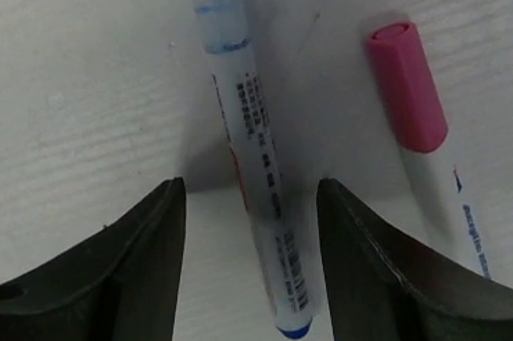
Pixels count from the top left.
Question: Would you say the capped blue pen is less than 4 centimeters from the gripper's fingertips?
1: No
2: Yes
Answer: 2

